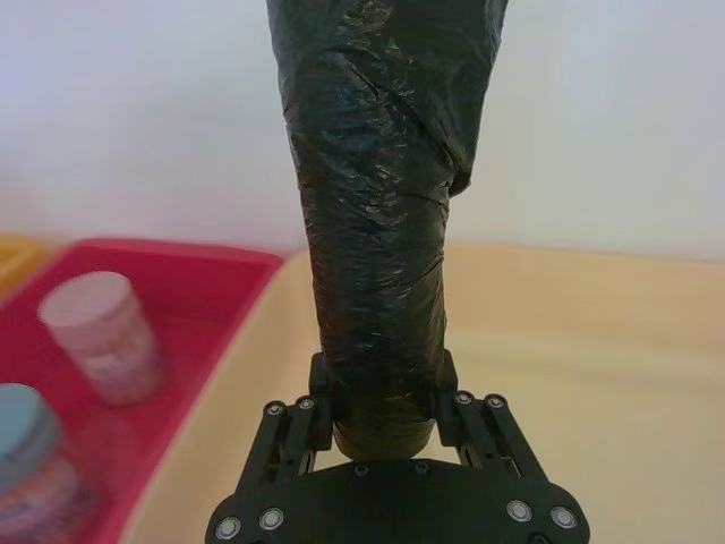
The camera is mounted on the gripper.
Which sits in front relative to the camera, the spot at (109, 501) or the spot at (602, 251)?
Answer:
the spot at (109, 501)
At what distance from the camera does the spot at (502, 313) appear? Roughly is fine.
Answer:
roughly 318 millimeters
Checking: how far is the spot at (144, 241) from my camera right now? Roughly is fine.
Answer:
roughly 340 millimeters
